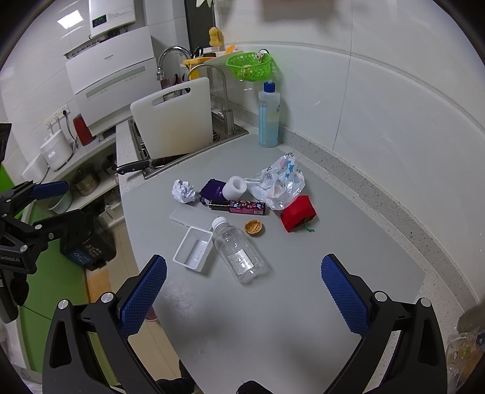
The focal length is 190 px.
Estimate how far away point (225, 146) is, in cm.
60.4
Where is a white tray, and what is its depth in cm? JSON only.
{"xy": [194, 249], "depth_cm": 36.6}
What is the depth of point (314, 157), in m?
0.511
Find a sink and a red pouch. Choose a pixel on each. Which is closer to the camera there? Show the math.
Sink: pixel (230, 133), depth ≈ 66.1 cm
Red pouch: pixel (297, 213), depth ≈ 35.6 cm
Comparison: 35.6 < 66.1
Closer to the camera: red pouch
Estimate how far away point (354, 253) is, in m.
0.334
